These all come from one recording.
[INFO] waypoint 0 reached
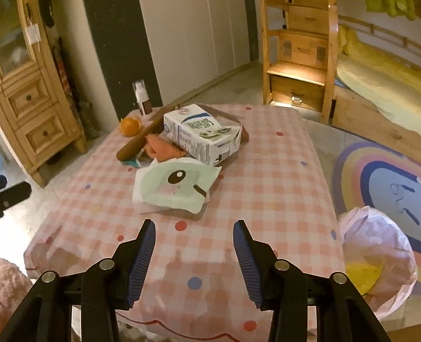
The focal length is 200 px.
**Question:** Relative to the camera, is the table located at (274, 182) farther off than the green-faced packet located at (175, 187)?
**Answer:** yes

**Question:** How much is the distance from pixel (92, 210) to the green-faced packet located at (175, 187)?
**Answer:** 14.8 centimeters

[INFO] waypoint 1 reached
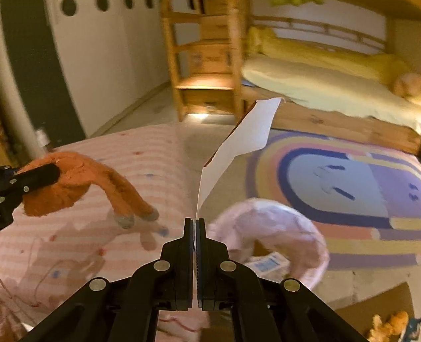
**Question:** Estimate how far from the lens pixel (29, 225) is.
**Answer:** 27.5 centimeters

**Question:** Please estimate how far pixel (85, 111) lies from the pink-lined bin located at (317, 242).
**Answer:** 158.1 centimeters

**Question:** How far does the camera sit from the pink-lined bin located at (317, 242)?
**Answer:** 39.1 centimeters

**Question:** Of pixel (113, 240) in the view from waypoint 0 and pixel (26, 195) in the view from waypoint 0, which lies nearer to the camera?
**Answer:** pixel (26, 195) in the view from waypoint 0

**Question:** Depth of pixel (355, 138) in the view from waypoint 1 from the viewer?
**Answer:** 114.2 centimeters

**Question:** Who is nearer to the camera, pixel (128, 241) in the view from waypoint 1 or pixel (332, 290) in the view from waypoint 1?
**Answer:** pixel (128, 241) in the view from waypoint 1

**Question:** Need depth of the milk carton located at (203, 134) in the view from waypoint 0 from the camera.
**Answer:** 26.7 centimeters

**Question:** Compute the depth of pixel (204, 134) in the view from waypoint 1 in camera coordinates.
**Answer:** 132.6 centimeters

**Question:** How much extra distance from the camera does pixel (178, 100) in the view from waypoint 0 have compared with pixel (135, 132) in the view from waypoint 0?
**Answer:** 110.4 centimeters

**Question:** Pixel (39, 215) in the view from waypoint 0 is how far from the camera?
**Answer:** 80.4 centimeters

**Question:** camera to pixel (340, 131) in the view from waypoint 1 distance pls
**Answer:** 115.6 centimeters

